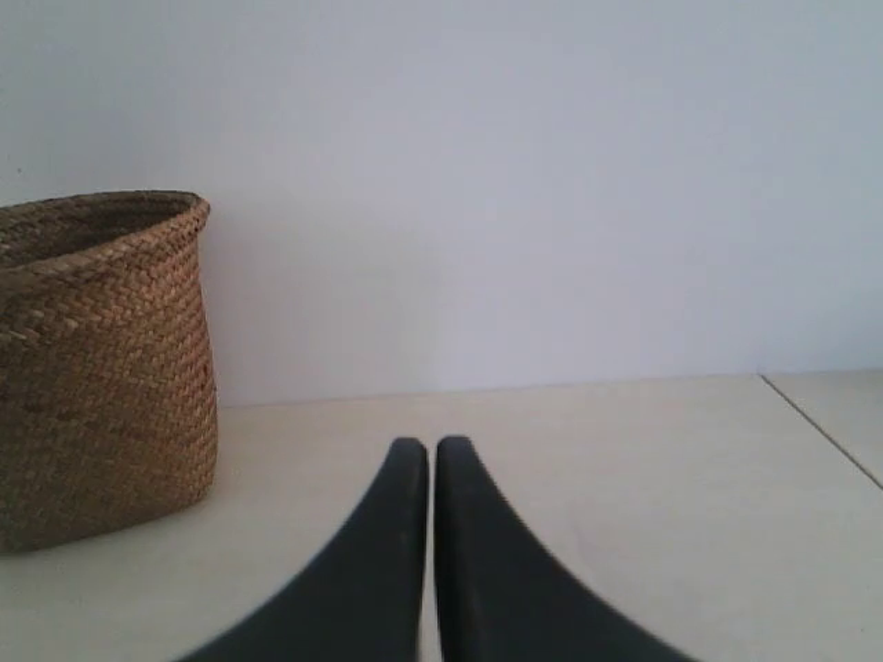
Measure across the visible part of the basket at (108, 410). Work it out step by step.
Real size ≈ 28.0 cm
Edge pixels: (108, 193), (108, 531)
Size in pixels = 531 − 193 = 338 px
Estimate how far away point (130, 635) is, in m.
0.449
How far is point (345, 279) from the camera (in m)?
0.654
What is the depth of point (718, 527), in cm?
51.4
